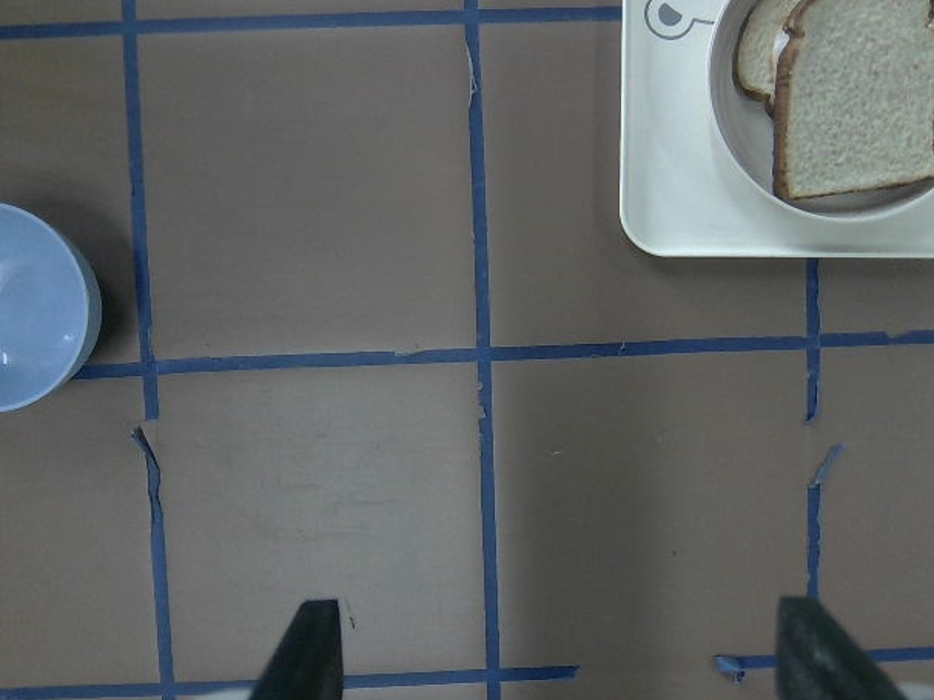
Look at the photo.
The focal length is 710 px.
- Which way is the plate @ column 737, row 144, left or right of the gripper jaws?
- Right.
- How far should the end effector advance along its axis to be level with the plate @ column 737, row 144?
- Approx. 375 mm.
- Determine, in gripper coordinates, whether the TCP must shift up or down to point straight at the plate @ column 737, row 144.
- Up.
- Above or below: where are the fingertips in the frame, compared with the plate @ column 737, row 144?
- Below.
